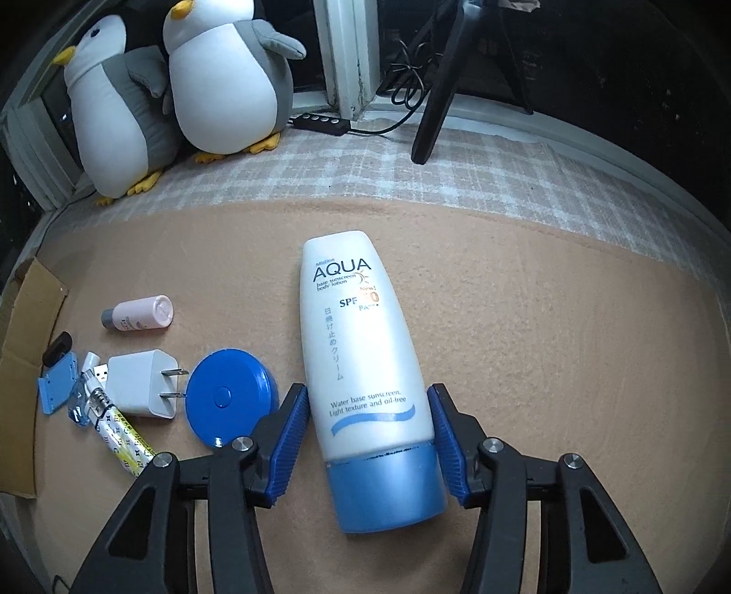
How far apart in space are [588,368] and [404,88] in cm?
32.9

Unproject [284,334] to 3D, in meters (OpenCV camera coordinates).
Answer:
(-0.043, 0.009, 0.144)

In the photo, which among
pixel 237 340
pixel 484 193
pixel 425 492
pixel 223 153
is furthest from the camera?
pixel 223 153

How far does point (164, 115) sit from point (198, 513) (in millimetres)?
381

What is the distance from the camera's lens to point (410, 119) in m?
0.247

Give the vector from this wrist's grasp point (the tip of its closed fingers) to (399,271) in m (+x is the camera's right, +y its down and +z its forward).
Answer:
(0.018, -0.063, 0.028)

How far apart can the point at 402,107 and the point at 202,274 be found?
0.268 meters

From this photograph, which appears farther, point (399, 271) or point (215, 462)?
point (399, 271)

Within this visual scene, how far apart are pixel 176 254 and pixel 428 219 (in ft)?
0.618

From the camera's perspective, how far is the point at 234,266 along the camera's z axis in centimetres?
16.7

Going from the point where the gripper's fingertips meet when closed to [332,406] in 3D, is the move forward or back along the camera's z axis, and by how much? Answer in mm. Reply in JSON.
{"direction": "back", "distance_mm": 33}

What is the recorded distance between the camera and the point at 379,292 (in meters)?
0.121

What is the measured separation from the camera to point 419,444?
9.0cm

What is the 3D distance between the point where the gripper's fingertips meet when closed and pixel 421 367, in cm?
2.8

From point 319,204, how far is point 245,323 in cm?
9.8

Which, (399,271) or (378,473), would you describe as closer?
(378,473)

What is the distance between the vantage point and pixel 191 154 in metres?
0.267

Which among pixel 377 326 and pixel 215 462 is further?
pixel 377 326

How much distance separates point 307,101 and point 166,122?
17.4 cm

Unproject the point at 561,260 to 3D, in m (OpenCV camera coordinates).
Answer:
(0.133, -0.039, 0.156)

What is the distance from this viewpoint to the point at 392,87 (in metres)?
0.243

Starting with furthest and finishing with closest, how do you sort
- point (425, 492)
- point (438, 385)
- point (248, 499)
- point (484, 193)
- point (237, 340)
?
1. point (484, 193)
2. point (237, 340)
3. point (438, 385)
4. point (425, 492)
5. point (248, 499)

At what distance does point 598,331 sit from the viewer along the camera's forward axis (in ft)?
0.434

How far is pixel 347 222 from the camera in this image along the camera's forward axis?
177 mm

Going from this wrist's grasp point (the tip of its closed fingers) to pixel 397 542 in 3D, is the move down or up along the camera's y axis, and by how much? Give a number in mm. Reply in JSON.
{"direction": "down", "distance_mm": 62}

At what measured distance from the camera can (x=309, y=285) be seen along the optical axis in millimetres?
126

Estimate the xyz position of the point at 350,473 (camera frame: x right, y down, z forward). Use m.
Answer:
(-0.006, 0.053, 0.086)
